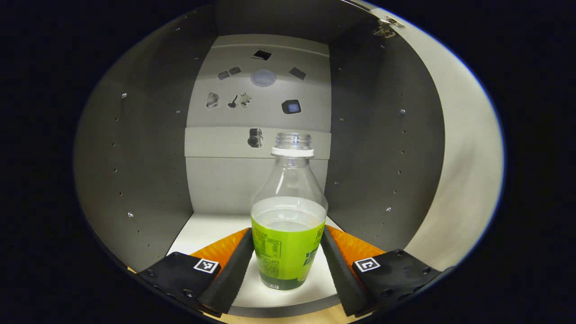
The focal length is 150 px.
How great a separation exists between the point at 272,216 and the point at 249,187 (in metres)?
0.233

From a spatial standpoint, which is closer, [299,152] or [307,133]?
[299,152]

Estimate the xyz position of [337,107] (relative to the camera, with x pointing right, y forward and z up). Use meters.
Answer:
(0.121, 0.312, 0.151)

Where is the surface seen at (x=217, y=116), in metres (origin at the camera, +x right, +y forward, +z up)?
(-0.157, 0.281, 0.117)

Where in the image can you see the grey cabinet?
(148,148)

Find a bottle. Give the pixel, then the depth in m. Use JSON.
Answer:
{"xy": [288, 234], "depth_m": 0.095}

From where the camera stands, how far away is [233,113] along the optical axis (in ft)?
0.947

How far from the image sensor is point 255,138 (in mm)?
304

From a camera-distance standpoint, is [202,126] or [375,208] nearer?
[375,208]

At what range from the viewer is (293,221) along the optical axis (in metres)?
0.099

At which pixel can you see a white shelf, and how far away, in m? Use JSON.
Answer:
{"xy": [202, 229], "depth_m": 0.244}

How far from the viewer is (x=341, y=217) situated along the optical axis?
290 mm

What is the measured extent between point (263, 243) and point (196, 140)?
28.6 cm

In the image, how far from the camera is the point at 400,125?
0.153 meters

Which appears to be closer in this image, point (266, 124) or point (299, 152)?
point (299, 152)

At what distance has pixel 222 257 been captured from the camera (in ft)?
0.262

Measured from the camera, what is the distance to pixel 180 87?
0.196 metres

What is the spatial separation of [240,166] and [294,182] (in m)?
0.224

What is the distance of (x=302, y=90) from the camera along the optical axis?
1.038 feet

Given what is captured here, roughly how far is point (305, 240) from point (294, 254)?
1.9 cm
